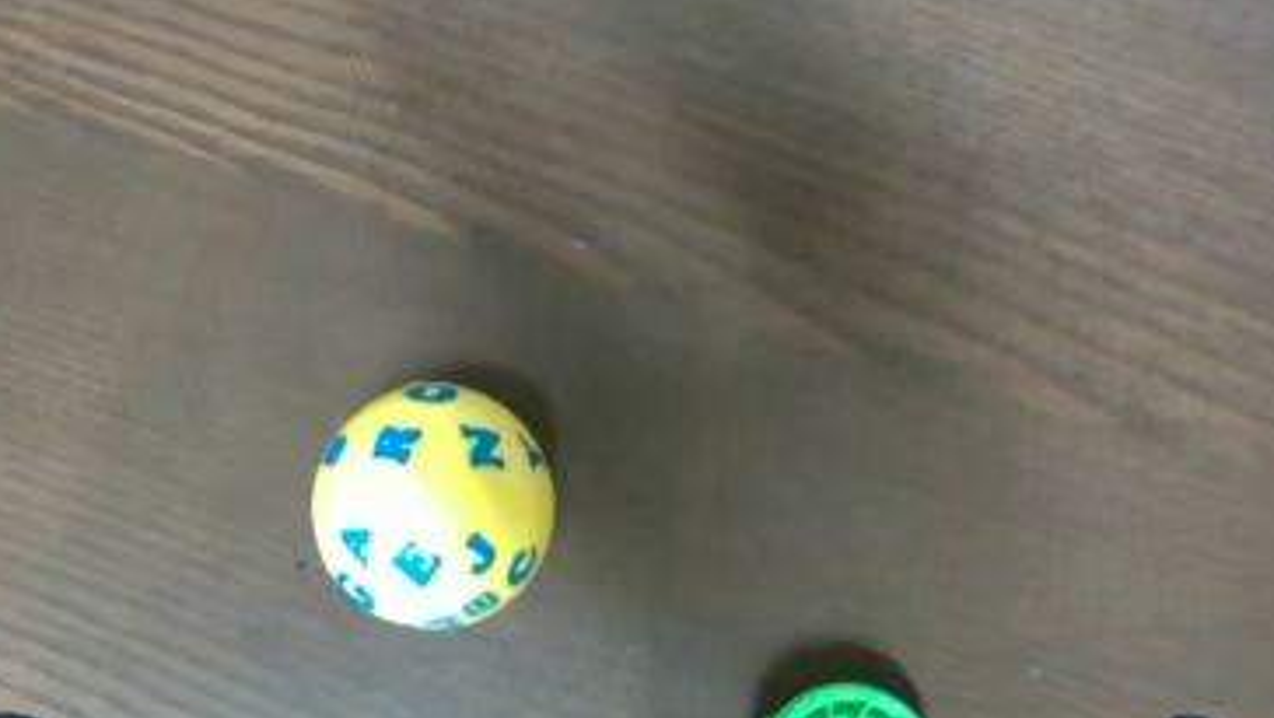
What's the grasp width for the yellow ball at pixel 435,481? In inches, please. 2.5
